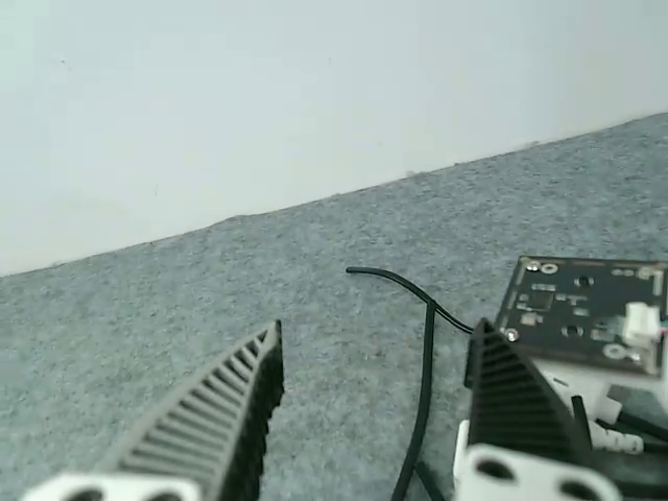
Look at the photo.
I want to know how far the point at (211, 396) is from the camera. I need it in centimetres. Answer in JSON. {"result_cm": 9.5}
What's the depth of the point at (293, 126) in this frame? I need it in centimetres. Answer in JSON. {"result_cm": 42.4}
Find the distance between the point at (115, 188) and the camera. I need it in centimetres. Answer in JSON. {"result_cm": 44.4}
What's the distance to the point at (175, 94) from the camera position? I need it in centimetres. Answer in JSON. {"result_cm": 40.1}
